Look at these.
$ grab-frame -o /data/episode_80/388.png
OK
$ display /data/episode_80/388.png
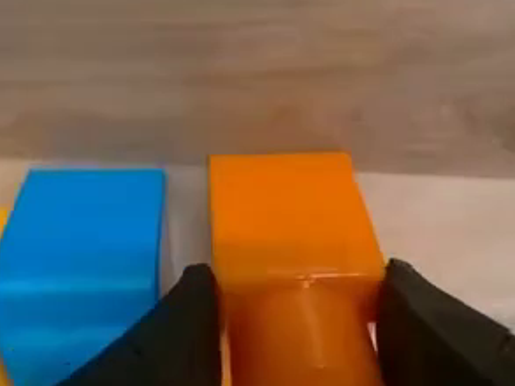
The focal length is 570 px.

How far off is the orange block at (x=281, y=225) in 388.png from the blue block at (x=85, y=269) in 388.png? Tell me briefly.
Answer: My estimate is 38 mm.
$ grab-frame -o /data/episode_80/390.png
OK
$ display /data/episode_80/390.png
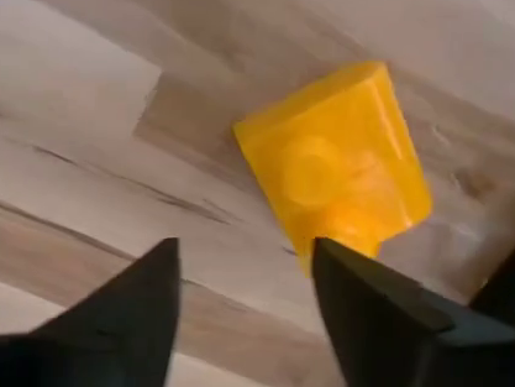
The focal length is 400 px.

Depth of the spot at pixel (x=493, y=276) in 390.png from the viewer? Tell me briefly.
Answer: 235 mm, roughly.
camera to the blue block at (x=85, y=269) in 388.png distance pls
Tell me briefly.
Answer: The depth is 106 mm.
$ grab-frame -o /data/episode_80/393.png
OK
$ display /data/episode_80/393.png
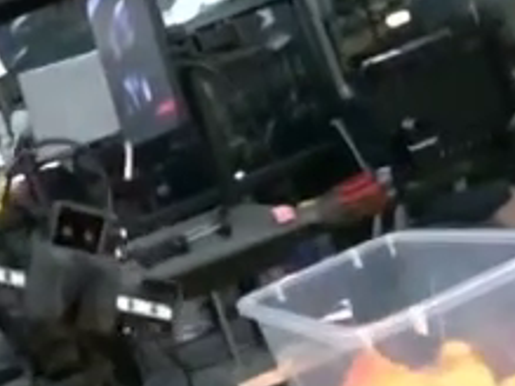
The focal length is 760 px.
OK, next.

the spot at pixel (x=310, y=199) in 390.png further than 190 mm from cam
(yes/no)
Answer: no
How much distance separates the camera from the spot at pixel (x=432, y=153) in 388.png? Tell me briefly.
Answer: I'd estimate 135 mm.
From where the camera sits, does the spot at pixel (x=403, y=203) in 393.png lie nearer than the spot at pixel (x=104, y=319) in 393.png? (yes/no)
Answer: no
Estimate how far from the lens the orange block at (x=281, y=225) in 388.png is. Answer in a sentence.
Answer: The camera is 111 mm from the orange block at (x=281, y=225) in 388.png.
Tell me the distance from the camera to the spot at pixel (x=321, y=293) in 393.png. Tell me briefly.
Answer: Estimated at 779 mm.
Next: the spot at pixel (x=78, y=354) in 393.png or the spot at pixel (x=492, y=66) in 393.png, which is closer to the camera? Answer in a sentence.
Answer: The spot at pixel (x=78, y=354) in 393.png is closer to the camera.
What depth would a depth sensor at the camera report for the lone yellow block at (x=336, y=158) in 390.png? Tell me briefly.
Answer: Around 150 mm.
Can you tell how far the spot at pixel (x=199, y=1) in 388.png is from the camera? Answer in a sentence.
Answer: The camera is 109 mm from the spot at pixel (x=199, y=1) in 388.png.
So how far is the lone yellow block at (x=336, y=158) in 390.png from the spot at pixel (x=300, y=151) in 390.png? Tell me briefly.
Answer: Roughly 13 mm.
